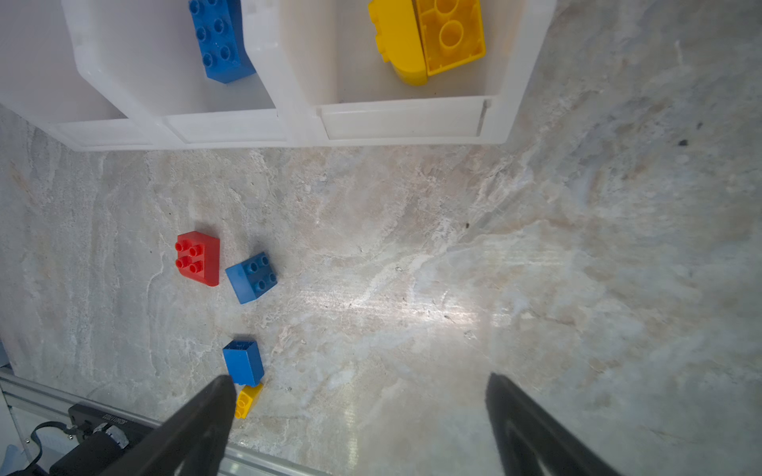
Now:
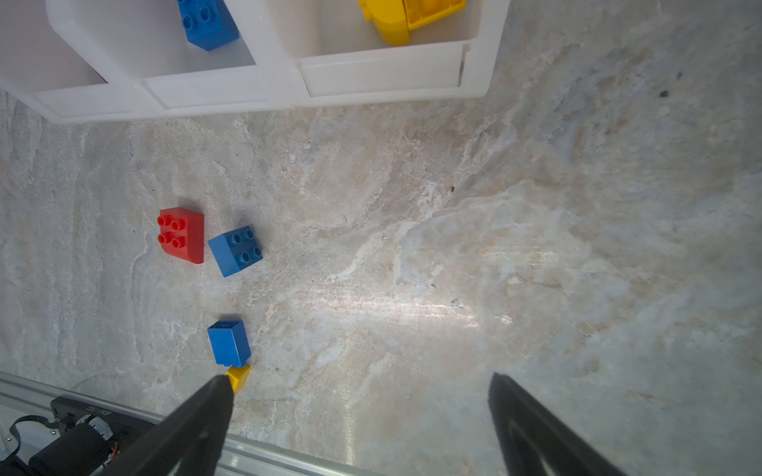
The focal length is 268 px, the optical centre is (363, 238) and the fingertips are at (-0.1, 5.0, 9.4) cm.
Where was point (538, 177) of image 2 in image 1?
[554, 218]
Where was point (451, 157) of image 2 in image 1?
[466, 195]
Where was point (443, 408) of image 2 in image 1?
[454, 434]
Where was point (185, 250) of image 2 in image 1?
[202, 274]
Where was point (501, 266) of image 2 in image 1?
[514, 302]
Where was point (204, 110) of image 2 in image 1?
[224, 145]
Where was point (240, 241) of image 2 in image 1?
[256, 269]
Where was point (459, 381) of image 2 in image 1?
[470, 409]
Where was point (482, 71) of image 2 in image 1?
[502, 124]
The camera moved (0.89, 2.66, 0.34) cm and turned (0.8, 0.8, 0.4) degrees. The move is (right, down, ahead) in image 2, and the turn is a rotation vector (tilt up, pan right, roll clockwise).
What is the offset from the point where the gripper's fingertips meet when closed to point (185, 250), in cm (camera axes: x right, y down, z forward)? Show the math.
Same point in image 1: (202, 274)
Lens distortion: small
With the camera's turn undone = (202, 274) rotated by (-0.8, -0.8, -0.4) degrees = (197, 279)
Shift in y = 279 - 250 = 29 px
Pixels from centre = 279 - 238 = 41 px
Depth = (focal length × move down - pixels from centre × move ahead) / shift = (268 × 2.66 - 41 × 0.34) / 29 = (712.88 - 13.94) / 29 = 698.94 / 29 = 24.1 cm
Right of the camera = (x - centre x) × depth / focal length = (185 - 363) × 24.1 / 268 = -16.0 cm
Down from the camera = (y - centre y) × depth / focal length = (250 - 238) × 24.1 / 268 = 1.1 cm
Offset = (right, down, depth) - fingertips = (-16.0, 1.1, 24.1) - (-0.1, 5.0, 9.4) = (-15.9, -3.9, 14.7) cm
Is that point where the fingertips would close? no
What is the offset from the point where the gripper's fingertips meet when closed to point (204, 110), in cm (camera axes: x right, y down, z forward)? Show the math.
Same point in image 1: (224, 145)
Lens distortion: small
With the camera's turn undone = (224, 145) rotated by (-0.8, -0.8, -0.4) degrees = (219, 149)
Shift in y = 149 - 110 = 39 px
Pixels from centre = 149 - 238 = -89 px
Depth = (focal length × move down - pixels from centre × move ahead) / shift = (268 × 2.66 - (-89) × 0.34) / 39 = (712.88 - (-30.26)) / 39 = 743.14 / 39 = 19.1 cm
Right of the camera ≈ -11.3 cm
Down from the camera ≈ -8.5 cm
Offset = (right, down, depth) - fingertips = (-11.3, -8.5, 19.1) - (-0.1, 5.0, 9.4) = (-11.2, -13.5, 9.7) cm
Is that point where the fingertips would close? no
